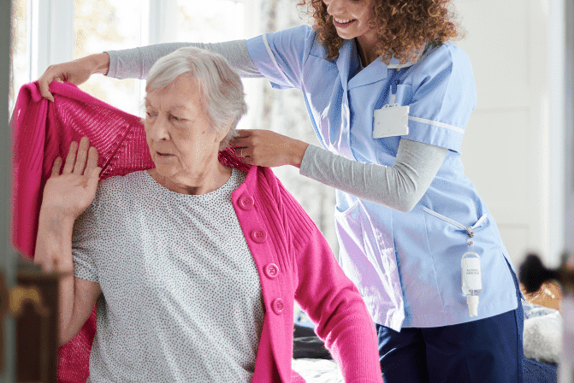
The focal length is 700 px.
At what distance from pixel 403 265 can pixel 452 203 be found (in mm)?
195

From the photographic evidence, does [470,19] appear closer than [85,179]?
No

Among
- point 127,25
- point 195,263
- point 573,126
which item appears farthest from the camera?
point 127,25

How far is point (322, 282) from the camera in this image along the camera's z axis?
1.65 metres

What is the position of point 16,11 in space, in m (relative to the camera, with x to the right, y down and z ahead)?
(-1.30, -0.87, 3.41)

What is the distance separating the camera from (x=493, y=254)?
66.6 inches

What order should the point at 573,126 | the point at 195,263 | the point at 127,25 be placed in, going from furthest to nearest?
1. the point at 127,25
2. the point at 195,263
3. the point at 573,126

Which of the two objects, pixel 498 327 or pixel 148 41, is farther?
pixel 148 41

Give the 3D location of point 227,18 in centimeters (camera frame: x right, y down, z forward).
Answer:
(-34, -99, 401)

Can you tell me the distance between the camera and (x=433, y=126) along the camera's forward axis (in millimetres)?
1616

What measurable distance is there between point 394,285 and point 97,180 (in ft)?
2.46

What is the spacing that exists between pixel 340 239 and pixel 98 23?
230 centimetres

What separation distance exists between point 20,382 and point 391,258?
1.05 meters

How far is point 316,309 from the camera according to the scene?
165cm

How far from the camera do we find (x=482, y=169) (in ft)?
12.4

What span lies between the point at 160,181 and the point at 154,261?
0.74ft

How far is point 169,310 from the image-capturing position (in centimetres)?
144

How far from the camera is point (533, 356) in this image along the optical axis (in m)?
2.18

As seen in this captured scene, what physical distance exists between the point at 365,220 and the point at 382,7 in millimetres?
528

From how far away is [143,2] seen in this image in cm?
376

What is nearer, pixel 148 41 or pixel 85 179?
pixel 85 179

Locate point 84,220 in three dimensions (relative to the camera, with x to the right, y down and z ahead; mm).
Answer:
(-443, 63, 1544)

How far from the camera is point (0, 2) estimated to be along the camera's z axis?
2.18 feet
